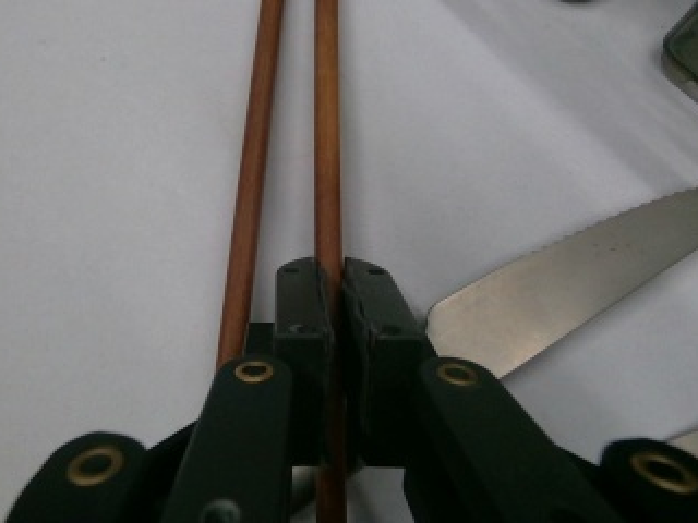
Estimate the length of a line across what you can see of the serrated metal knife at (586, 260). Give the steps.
Real size ≈ 1.8 cm
Edge pixels: (572, 235), (611, 303)
Size in pixels = √((611 − 572)² + (303 − 235)²) = 78 px
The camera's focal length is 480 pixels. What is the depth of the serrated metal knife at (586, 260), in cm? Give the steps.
Depth = focal length × real size ÷ size in pixels = 480 × 1.8 ÷ 78 = 11.1 cm
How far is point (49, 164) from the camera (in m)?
0.132
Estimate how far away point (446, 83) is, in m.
0.136
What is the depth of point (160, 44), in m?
0.146
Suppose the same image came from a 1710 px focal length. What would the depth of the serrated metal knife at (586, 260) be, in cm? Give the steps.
Depth = focal length × real size ÷ size in pixels = 1710 × 1.8 ÷ 78 = 39.5 cm
